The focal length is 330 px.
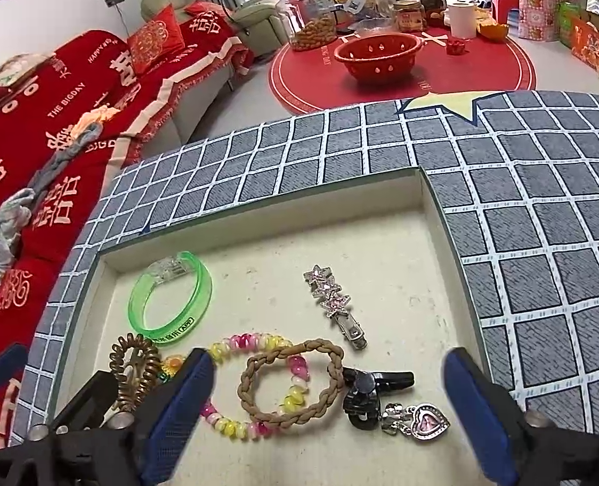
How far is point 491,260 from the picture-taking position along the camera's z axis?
17.6cm

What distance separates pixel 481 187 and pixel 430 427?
0.562ft

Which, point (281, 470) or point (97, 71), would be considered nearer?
point (281, 470)

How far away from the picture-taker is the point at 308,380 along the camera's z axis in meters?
0.167

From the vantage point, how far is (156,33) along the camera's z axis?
1588 mm

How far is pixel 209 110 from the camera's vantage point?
1.929m

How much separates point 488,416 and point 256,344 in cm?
14.3

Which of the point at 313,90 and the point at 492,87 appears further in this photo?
the point at 313,90

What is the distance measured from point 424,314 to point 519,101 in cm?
26.2

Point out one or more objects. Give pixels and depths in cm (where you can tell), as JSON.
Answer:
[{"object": "pink-yellow bead bracelet", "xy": [242, 344]}, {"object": "shallow cream tray", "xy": [435, 221], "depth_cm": 18.4}, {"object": "star hair clip", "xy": [333, 297], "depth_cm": 18.7}, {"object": "braided brown band", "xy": [292, 383]}, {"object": "brown spiral hair tie", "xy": [137, 369]}, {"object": "green bangle", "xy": [170, 292]}]

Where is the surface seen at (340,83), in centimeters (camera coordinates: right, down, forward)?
(8.2, -35.0, 65.3)

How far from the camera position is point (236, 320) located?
208 mm

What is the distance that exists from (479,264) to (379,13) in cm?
101.2

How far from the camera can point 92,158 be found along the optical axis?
3.066 feet

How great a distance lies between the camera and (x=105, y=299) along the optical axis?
26.9cm

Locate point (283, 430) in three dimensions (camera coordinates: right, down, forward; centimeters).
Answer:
(-1.0, 9.9, 15.3)

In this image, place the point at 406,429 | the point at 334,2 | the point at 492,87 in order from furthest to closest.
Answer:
1. the point at 334,2
2. the point at 492,87
3. the point at 406,429

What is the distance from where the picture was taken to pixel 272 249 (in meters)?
0.236
